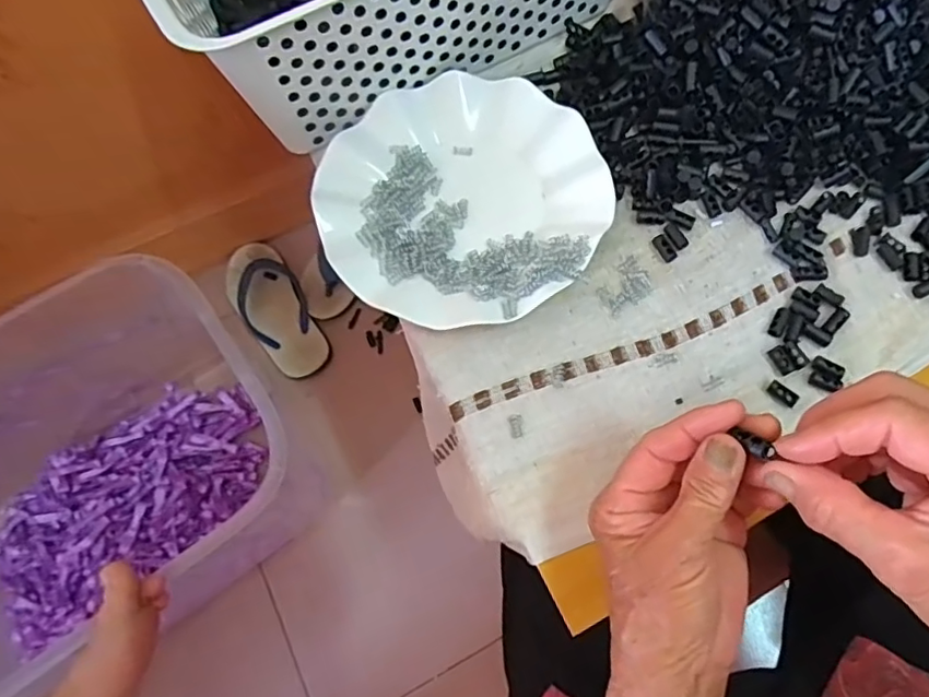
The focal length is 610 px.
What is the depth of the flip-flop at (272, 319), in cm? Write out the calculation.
Opposite edges: (236, 249), (316, 371)
True size ~ 22.0 cm
Size in pixels = sqrt((316 - 236)**2 + (371 - 249)**2) = 146 px
Depth = focal length * true size / size in pixels = 610 * 22.0 / 146 = 91.9 cm
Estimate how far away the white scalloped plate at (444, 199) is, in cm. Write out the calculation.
Opposite edges: (309, 199), (616, 201)
True size ~ 20.3 cm
Size in pixels = sqrt((616 - 309)**2 + (201 - 199)**2) = 307 px
Depth = focal length * true size / size in pixels = 610 * 20.3 / 307 = 40.3 cm
